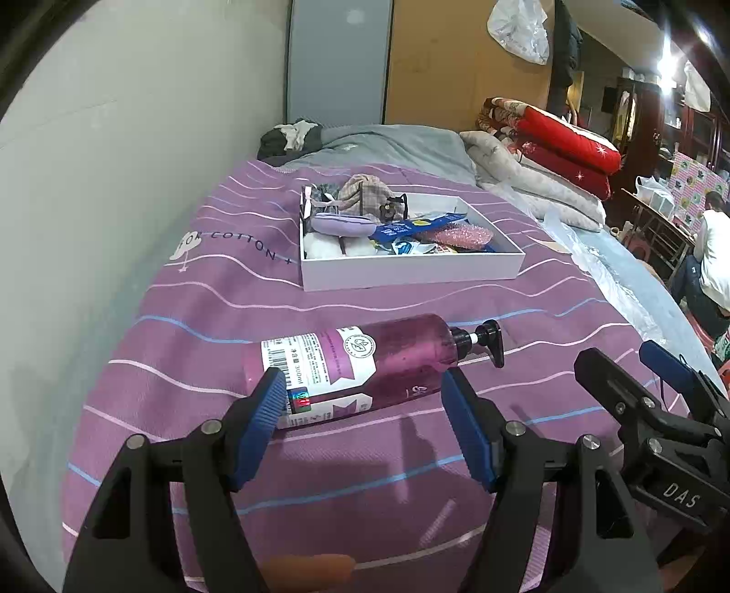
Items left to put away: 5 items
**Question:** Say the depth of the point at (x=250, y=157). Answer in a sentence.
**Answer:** It's 78.8 centimeters away.

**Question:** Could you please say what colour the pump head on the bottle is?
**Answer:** Black

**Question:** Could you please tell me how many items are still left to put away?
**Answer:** There are 5 items left to put away.

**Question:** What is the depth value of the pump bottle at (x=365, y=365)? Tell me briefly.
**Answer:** 15.7 centimeters or so.

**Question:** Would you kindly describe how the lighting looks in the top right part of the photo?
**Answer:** There is a very bright, glaring light in that part of the photo.

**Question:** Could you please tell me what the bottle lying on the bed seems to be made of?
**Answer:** It seems to be made of translucent plastic.

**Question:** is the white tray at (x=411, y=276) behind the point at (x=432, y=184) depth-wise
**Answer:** No

